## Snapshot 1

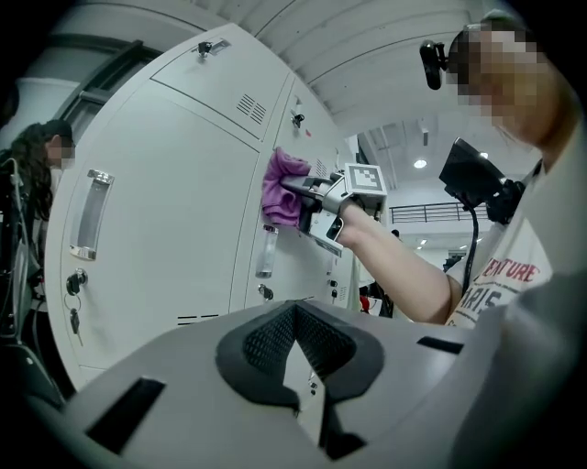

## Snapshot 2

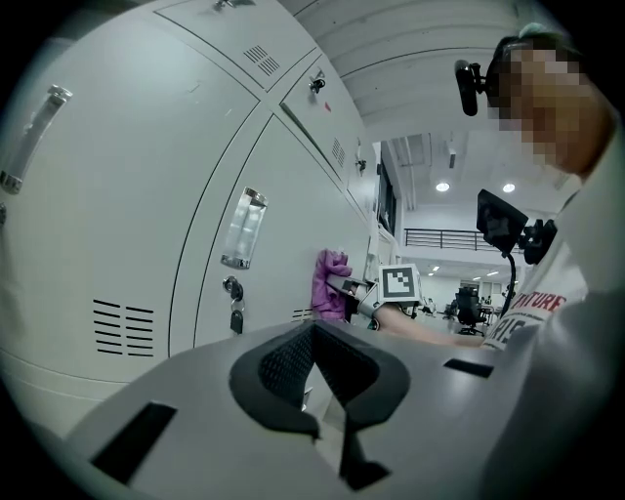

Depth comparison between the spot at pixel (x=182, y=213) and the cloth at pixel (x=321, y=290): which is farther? The cloth at pixel (x=321, y=290)
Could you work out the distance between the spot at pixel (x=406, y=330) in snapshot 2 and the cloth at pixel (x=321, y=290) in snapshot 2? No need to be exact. 186 mm
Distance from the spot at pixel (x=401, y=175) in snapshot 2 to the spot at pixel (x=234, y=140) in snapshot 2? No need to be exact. 5601 mm
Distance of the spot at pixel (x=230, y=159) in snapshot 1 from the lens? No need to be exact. 223 mm
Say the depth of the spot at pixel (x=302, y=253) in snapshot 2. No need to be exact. 289 mm
